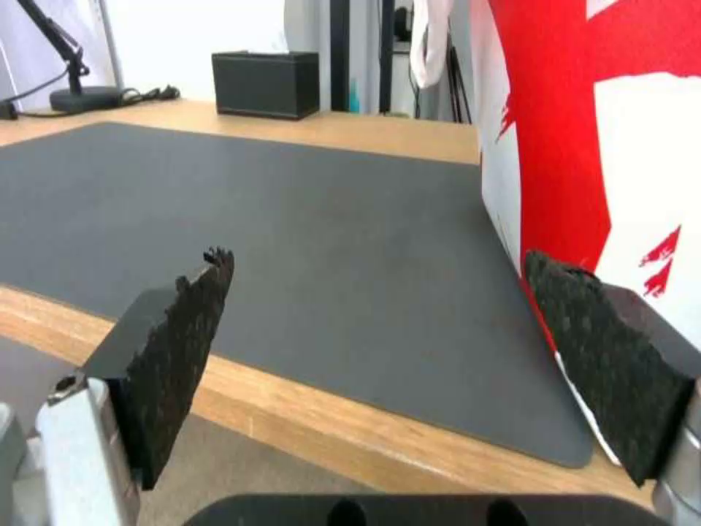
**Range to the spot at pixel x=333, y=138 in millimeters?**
638

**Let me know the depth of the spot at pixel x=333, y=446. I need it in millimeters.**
195

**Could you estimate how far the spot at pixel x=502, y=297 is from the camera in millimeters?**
270

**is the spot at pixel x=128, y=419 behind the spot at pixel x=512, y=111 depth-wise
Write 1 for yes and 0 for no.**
0

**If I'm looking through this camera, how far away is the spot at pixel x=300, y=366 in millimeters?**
222

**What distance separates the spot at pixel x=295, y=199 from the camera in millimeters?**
418

